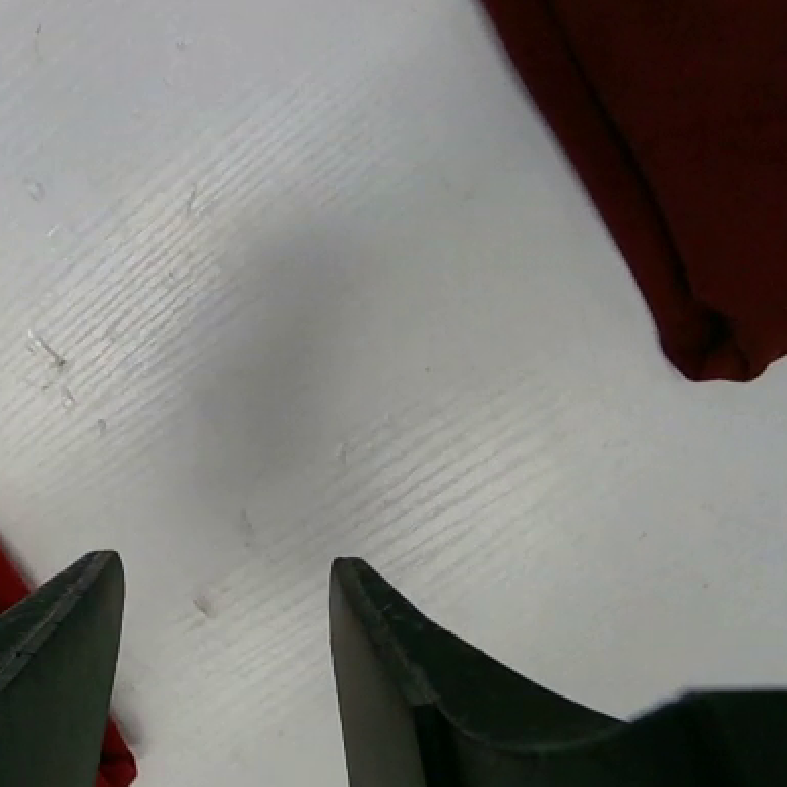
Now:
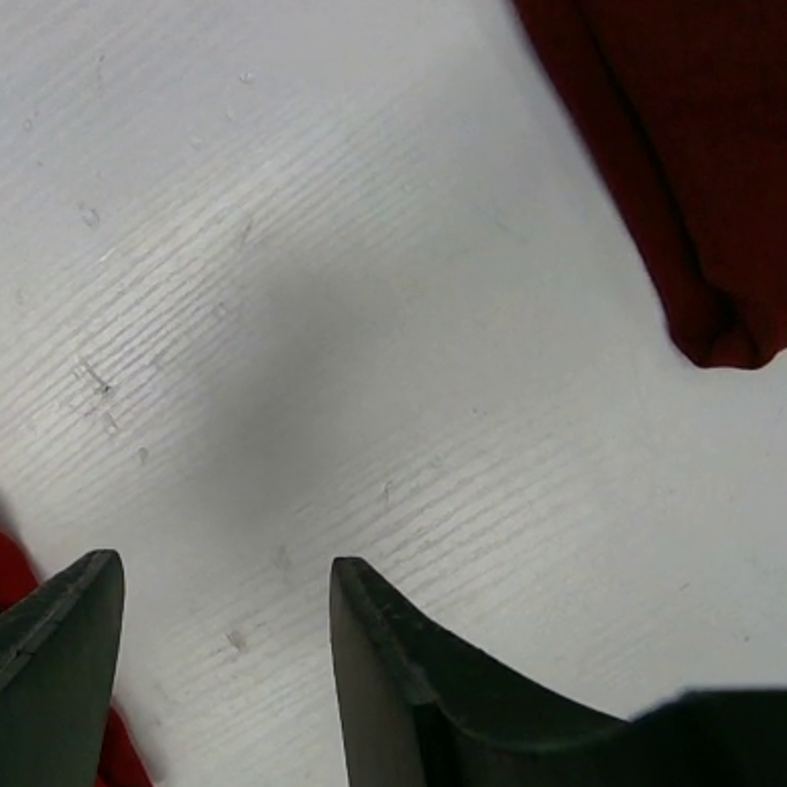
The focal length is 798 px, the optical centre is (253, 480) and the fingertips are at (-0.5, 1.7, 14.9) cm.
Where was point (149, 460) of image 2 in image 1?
[107, 431]
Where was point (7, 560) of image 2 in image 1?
out of view
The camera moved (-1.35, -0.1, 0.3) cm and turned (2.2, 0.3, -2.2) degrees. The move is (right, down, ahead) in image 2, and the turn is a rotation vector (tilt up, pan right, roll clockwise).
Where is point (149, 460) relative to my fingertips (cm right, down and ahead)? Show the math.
Same point in image 1: (107, 431)
Lens distortion: small
Corrected for the turn = (107, 431) rotated by (-2.2, -0.3, 2.2) degrees = (104, 456)
Parallax in x = 104 - 149 = -45 px
Pixels from centre = 104 - 253 = -149 px
Depth = (focal length · move right - pixels from centre · move ahead) / parallax = (798 · (-1.35) - (-149) · 0.3) / (-45) = (-1077.3 - (-44.7)) / (-45) = -1032.6 / (-45) = 22.9 cm
Right of the camera = (x - centre x) · depth / focal length = (149 - 253) · 22.9 / 798 = -3.0 cm
Down from the camera = (y - centre y) · depth / focal length = (460 - 480) · 22.9 / 798 = -0.6 cm
From the fingertips = (right, down, depth) - fingertips = (-3.0, -0.6, 22.9) - (-0.5, 1.7, 14.9) = (-2.5, -2.3, 8.0) cm
If I closed now, would that point be between the fingertips? no
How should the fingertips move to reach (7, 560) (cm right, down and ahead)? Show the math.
Same point in image 1: out of view, so can't triangulate
Depth ≈ 23.1 cm
Right of the camera = (x - centre x) · depth / focal length = (7 - 253) · 23.1 / 798 = -7.1 cm
Down from the camera = (y - centre y) · depth / focal length = (560 - 480) · 23.1 / 798 = 2.3 cm
From the fingertips = (right, down, depth) - fingertips = (-7.1, 2.3, 23.1) - (-0.5, 1.7, 14.9) = (-6.6, 0.6, 8.2) cm
If I closed now, would that point be between the fingertips? no
